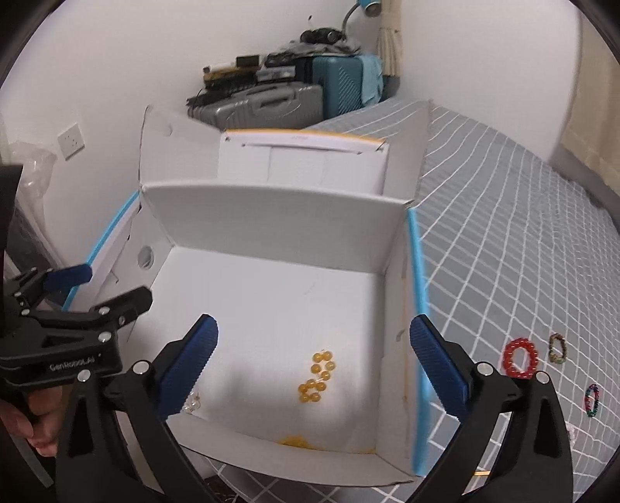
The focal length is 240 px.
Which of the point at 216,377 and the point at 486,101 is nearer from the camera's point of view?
the point at 216,377

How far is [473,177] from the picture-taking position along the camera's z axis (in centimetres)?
54.9

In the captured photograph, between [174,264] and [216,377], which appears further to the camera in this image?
[174,264]

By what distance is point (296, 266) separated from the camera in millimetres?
313

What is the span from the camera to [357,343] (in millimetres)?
246

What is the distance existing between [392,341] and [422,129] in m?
0.22

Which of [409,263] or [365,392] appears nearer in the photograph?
[409,263]

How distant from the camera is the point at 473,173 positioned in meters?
0.57

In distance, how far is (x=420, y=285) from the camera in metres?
0.16

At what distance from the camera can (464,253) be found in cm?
34.8

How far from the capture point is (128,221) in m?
0.23

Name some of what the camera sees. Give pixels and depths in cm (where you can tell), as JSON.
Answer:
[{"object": "brownish-green bracelet", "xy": [557, 349]}, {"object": "amber bead bracelet", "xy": [319, 377]}, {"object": "red bead bracelet", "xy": [522, 357]}, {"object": "multicoloured bracelet", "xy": [591, 399]}, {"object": "open white cardboard box", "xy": [271, 216], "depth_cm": 25.6}]

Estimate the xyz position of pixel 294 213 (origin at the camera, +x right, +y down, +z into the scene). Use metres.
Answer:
(-0.023, -0.041, 0.248)

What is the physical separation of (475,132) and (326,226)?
2.966 ft

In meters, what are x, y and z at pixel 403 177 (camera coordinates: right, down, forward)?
(0.108, -0.094, 0.272)

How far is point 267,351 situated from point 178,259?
0.20 metres

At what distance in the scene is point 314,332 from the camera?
0.838 ft

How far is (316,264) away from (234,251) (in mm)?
115
